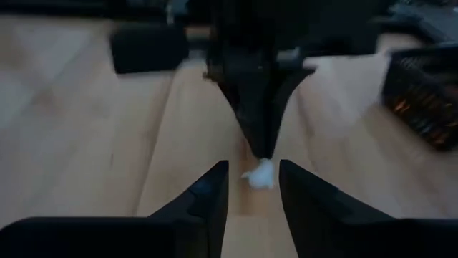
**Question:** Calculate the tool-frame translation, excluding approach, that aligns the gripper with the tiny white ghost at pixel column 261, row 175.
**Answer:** right 1.3 cm / down 4.5 cm

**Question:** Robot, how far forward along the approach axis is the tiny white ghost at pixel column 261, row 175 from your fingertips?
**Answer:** 6.6 cm

